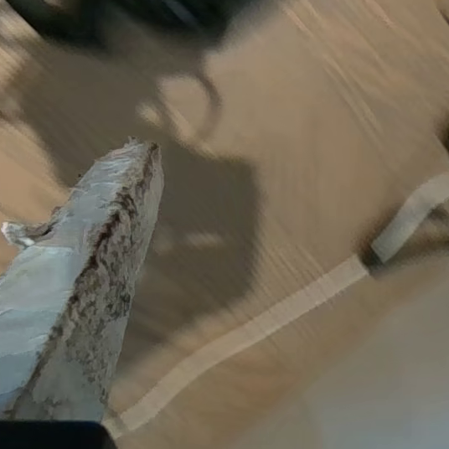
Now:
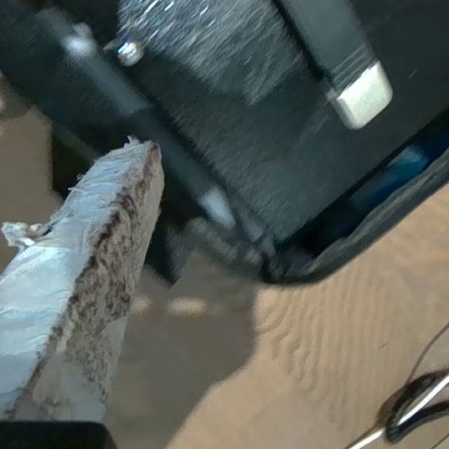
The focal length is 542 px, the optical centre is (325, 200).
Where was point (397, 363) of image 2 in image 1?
[374, 198]
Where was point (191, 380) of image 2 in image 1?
[168, 201]
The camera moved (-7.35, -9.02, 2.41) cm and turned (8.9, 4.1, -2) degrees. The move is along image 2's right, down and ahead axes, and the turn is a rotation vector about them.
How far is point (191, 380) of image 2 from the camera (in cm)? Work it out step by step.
In image 1: (168, 201)
Lens distortion: small
With the camera's turn undone = (168, 201) rotated by (-8.9, -4.1, 2) degrees = (121, 281)
Shift in y = 281 - 380 = -99 px
Pixels from centre = 281 - 200 = 81 px
Depth = (focal length * move down - pixels from centre * move ahead) / shift = (542 * (-9.02) - 81 * 2.41) / (-99) = (-4888.84 - 195.21) / (-99) = -5084.05 / (-99) = 51.4 cm
